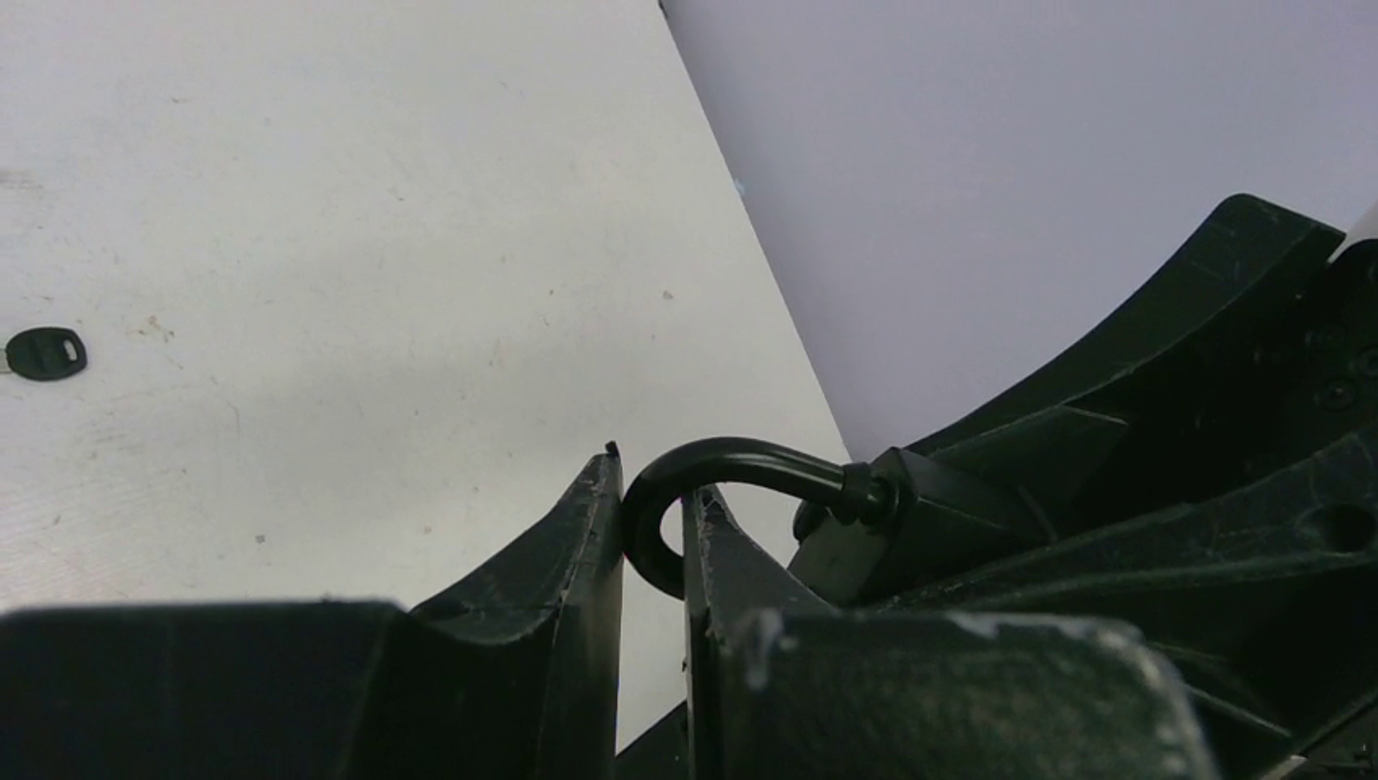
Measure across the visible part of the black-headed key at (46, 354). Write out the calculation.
Real size: about 2.7 cm
Opposite edges: (46, 327), (46, 381)
Size in the image = 381 - 327 = 54 px
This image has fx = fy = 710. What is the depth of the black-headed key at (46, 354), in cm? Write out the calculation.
Depth = focal length * real size / size in the image = 710 * 2.7 / 54 = 35.5 cm
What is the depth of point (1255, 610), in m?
0.12
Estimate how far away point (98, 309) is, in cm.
36.4
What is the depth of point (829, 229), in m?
0.80
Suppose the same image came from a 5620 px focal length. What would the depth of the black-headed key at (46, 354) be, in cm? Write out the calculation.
Depth = focal length * real size / size in the image = 5620 * 2.7 / 54 = 281.0 cm
